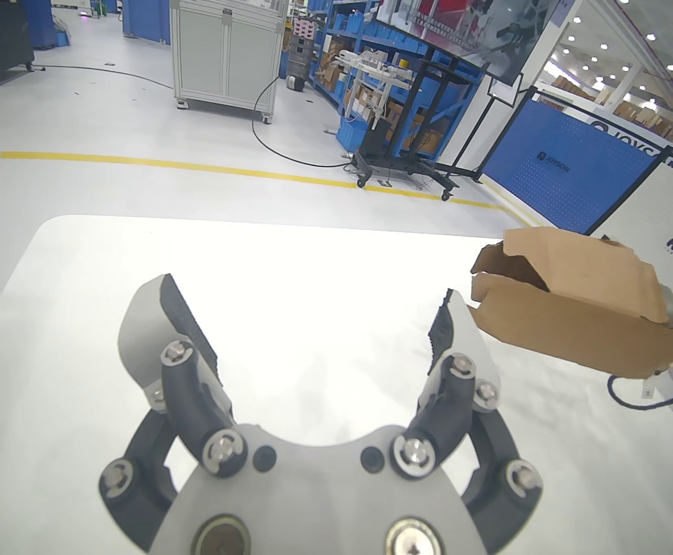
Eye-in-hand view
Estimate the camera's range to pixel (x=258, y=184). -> ~1.75 m
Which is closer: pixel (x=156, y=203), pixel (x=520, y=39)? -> Pixel (x=156, y=203)
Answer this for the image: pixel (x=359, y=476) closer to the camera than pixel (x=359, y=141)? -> Yes
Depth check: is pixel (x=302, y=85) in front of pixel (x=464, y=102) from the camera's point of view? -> No
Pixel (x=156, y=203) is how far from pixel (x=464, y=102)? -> ~3.09 m
